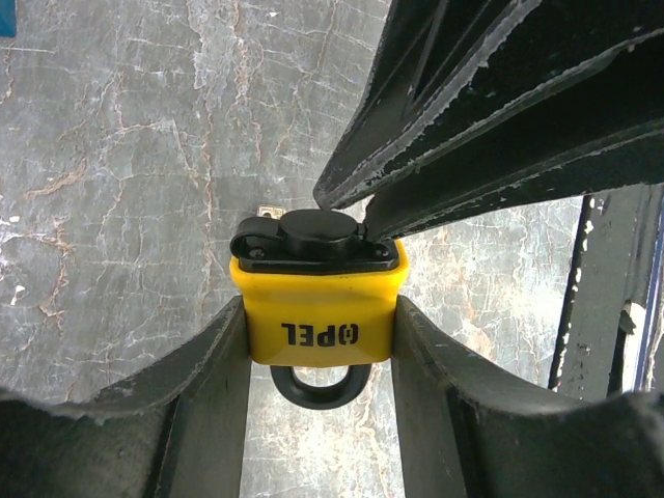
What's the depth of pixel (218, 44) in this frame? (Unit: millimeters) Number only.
235

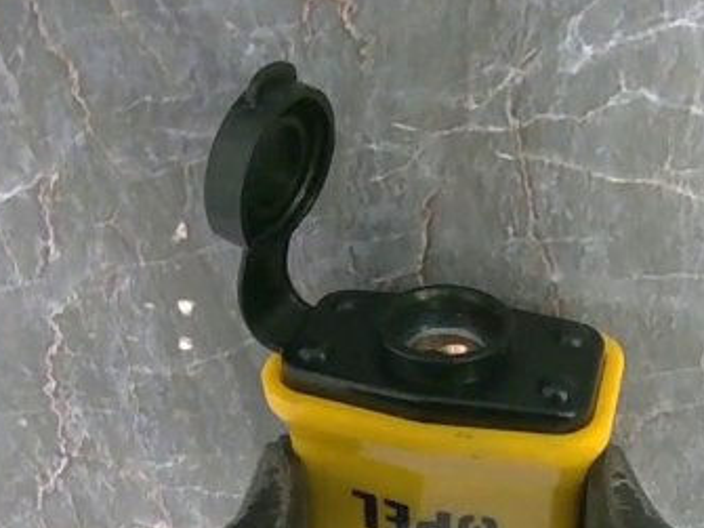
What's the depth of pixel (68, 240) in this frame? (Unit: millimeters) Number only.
158

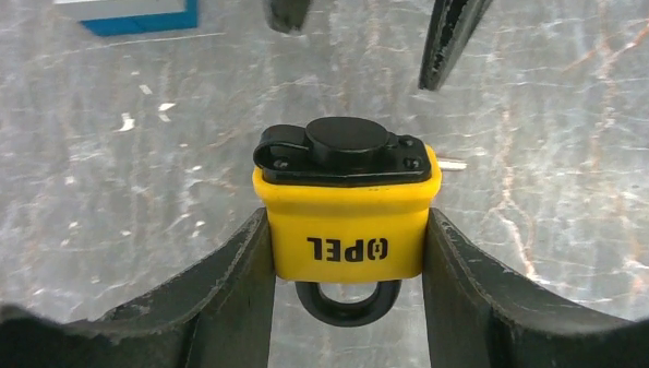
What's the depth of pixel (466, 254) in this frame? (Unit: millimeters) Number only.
104

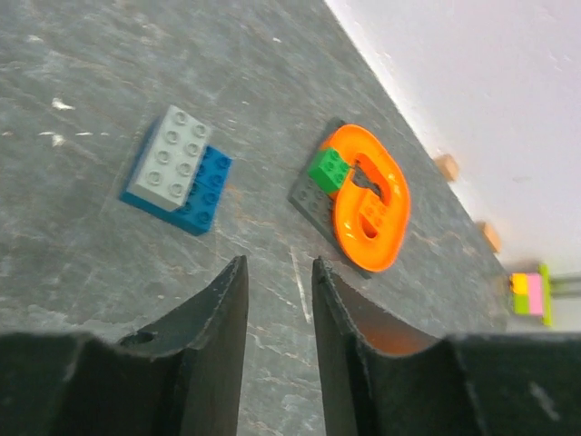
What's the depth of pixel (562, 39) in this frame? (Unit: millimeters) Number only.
433

